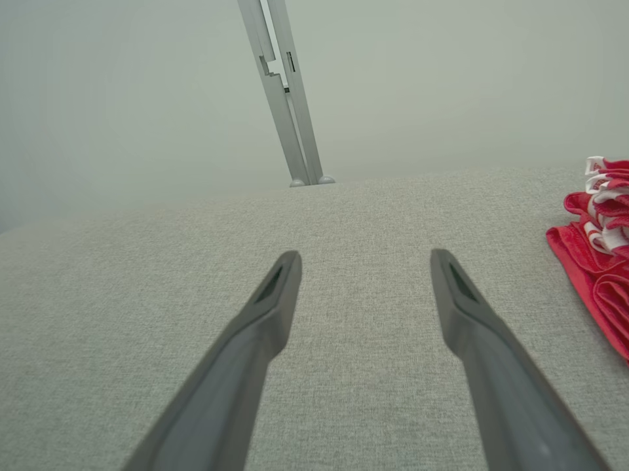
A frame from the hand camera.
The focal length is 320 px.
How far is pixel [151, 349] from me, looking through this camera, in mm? 259 mm
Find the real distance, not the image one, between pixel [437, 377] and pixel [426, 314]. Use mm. 47 mm
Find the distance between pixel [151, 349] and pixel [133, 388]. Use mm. 30 mm
